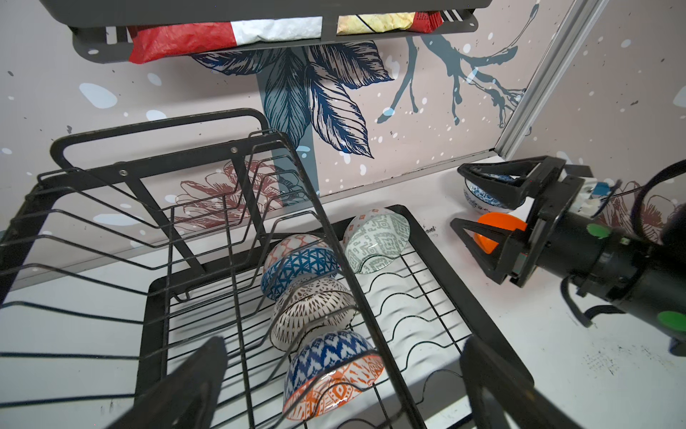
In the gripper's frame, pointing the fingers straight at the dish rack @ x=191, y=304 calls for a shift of 22.9 centimeters left and 20.0 centimeters down.
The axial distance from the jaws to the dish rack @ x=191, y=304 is 20.6 centimeters.
